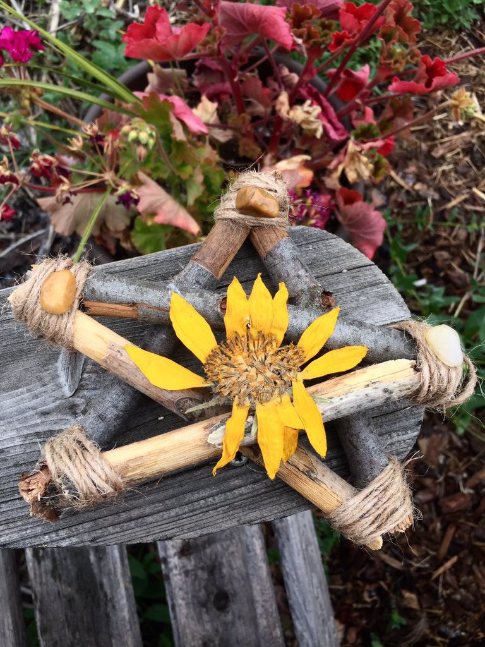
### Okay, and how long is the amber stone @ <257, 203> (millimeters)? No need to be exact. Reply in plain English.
Tip to tip, the amber stone @ <257, 203> measures about 20 millimetres.

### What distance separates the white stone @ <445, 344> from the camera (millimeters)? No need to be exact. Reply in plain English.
The white stone @ <445, 344> lies at roughly 326 millimetres from the camera.

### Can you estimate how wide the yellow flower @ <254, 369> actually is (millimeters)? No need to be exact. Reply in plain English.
The real-world width of the yellow flower @ <254, 369> is close to 80 millimetres.

